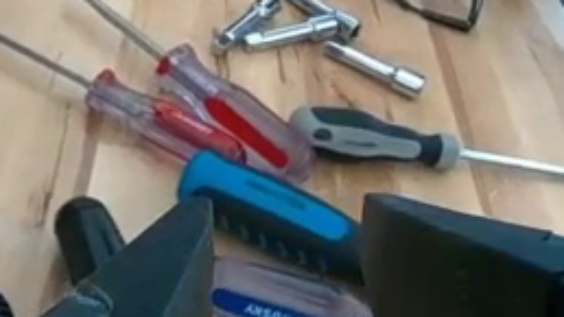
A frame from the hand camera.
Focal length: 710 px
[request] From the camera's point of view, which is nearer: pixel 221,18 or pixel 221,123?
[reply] pixel 221,123
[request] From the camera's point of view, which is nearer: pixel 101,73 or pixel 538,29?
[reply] pixel 101,73
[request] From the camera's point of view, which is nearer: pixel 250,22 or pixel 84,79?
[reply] pixel 84,79
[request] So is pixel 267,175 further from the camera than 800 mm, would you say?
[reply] no
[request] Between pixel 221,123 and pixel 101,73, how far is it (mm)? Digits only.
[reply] 74
